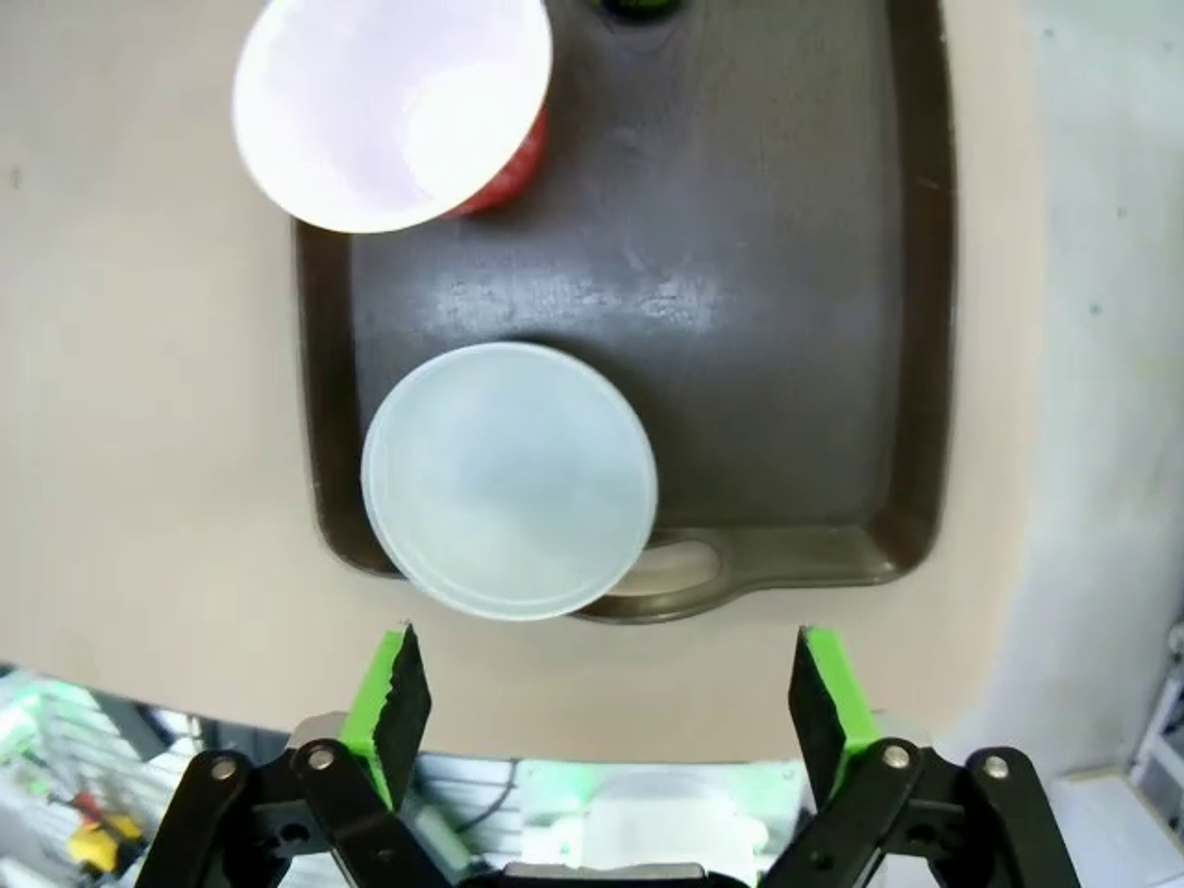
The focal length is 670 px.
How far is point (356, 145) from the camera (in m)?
0.18
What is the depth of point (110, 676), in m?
0.36
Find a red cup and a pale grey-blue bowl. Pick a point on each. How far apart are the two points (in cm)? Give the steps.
Red cup: pixel (394, 104), depth ≈ 17.5 cm
Pale grey-blue bowl: pixel (507, 480), depth ≈ 28.2 cm
Offset in the image plane ≈ 11.7 cm
Depth offset = 28.2 − 17.5 = 10.7 cm
Straight-line distance = √(offset in the image plane² + depth offset²) = √(11.7² + 10.7²) = 15.9 cm
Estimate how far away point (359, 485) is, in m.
0.31
